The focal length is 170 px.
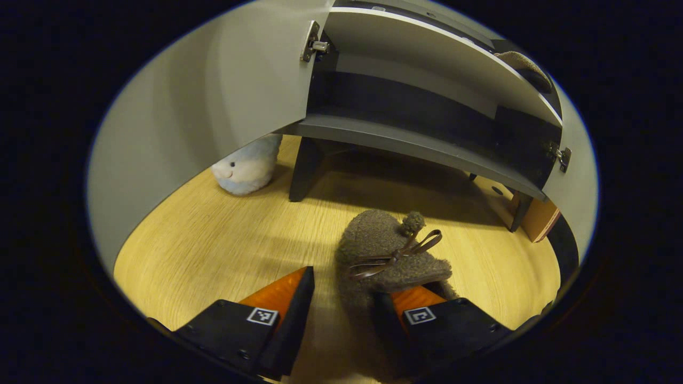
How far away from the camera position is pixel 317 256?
6.94 inches

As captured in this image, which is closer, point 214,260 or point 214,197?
point 214,260

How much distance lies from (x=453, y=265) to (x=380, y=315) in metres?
0.165

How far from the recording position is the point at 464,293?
0.136 metres

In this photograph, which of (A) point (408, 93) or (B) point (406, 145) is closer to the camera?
(B) point (406, 145)

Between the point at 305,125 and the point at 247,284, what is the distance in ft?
0.626

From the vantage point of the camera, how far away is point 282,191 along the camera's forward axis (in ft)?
0.856

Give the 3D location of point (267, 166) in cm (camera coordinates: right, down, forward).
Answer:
(-10.7, -4.8, 23.2)

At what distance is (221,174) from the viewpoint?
0.677ft

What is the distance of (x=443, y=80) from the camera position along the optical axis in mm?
271

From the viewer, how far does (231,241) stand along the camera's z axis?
169 mm

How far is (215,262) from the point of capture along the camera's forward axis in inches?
5.51

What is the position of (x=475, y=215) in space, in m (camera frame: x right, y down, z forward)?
(0.285, 0.049, 0.278)

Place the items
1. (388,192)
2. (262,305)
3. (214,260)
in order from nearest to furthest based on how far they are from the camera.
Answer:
(262,305), (214,260), (388,192)

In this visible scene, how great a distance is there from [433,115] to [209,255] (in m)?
0.532

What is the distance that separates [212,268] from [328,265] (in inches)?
5.30

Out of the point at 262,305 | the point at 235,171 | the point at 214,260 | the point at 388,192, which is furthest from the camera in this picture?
the point at 388,192

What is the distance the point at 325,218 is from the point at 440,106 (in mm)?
406

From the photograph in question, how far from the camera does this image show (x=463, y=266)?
0.566 feet

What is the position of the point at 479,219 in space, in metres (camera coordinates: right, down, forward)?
(0.291, 0.059, 0.267)

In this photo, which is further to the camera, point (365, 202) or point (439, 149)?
point (365, 202)

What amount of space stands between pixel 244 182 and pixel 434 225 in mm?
302

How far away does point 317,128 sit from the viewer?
157 millimetres
